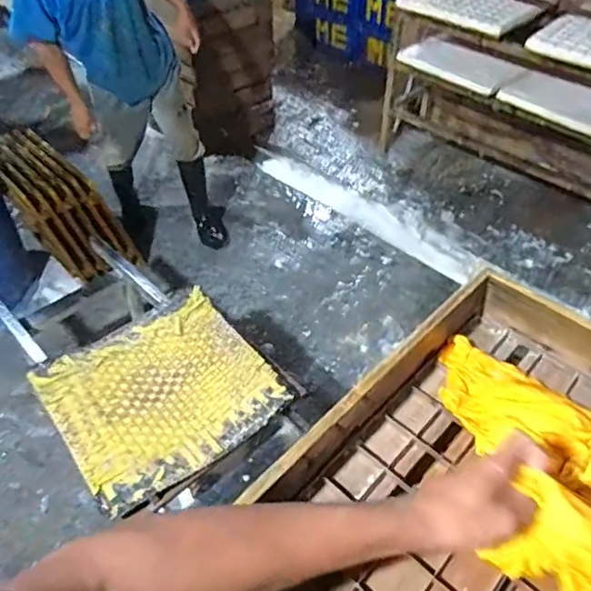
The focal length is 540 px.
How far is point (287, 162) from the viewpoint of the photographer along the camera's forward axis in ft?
9.32

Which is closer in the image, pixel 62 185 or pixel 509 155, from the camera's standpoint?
pixel 62 185

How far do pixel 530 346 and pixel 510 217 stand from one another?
1980 mm

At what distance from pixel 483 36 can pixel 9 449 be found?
2352mm

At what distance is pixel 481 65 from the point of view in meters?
2.42

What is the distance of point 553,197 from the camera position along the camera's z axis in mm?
2497

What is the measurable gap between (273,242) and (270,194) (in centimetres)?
29.6

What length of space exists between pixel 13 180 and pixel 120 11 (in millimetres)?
689

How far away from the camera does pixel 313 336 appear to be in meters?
2.09

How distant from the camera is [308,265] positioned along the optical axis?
93.14 inches

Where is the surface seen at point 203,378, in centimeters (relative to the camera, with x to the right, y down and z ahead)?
(-23.7, 21.4, 137.6)

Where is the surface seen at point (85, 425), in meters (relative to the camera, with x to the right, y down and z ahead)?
(-0.486, 0.300, 1.243)

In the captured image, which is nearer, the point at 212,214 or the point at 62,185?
the point at 62,185

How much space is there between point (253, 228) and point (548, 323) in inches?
72.21

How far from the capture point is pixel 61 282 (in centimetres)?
216.0

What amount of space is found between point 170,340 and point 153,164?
1.55 m

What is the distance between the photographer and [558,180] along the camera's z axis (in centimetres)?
246.0

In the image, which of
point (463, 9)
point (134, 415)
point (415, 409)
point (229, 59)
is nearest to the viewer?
point (415, 409)

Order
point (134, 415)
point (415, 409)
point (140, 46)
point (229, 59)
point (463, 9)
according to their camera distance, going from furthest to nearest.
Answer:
point (229, 59)
point (463, 9)
point (140, 46)
point (134, 415)
point (415, 409)

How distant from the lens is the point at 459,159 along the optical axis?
2.73 meters

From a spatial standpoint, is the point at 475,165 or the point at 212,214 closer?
the point at 212,214

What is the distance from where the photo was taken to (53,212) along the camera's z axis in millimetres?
1975

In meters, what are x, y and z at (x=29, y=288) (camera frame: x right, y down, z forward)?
(-1.077, -0.028, 2.170)
